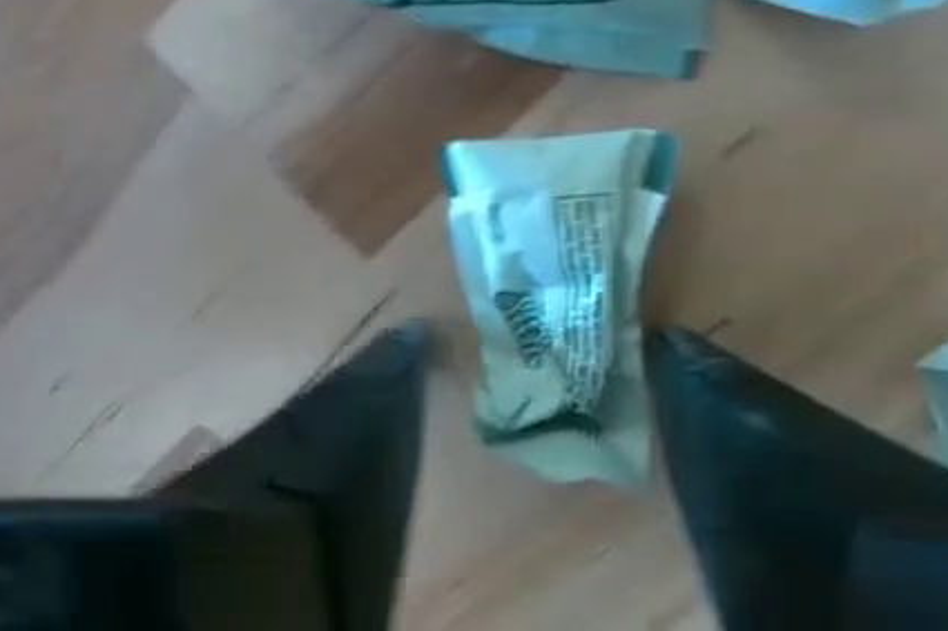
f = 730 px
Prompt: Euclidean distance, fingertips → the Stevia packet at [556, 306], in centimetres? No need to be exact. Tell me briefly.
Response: Estimated at 2 cm.

